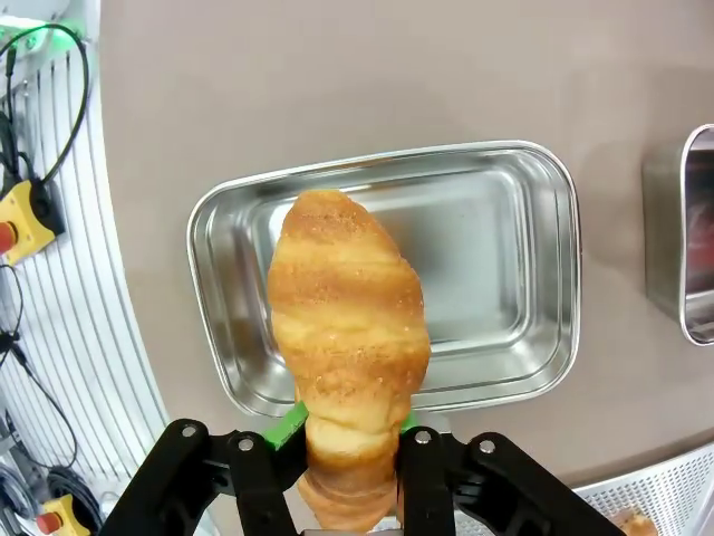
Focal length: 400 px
> Compute the depth of the open container at [490, 256] in camera coordinates.
a) 12.8 centimetres
b) 7.2 centimetres
c) 4.1 centimetres
d) 22.7 centimetres
d) 22.7 centimetres
> Compute the depth of the croissant at [347, 324] in camera coordinates.
a) 14.9 centimetres
b) 10.6 centimetres
b) 10.6 centimetres
> Compute the depth of pixel [46, 490] in camera coordinates.
a) 53.5 centimetres
b) 93.5 centimetres
a) 53.5 centimetres
> Compute the depth of pixel [230, 300] in camera coordinates.
a) 21.2 centimetres
b) 44.5 centimetres
a) 21.2 centimetres
> Compute the depth of pixel [335, 226] in camera coordinates.
a) 2.5 centimetres
b) 5.3 centimetres
c) 1.2 centimetres
d) 11.0 centimetres
d) 11.0 centimetres
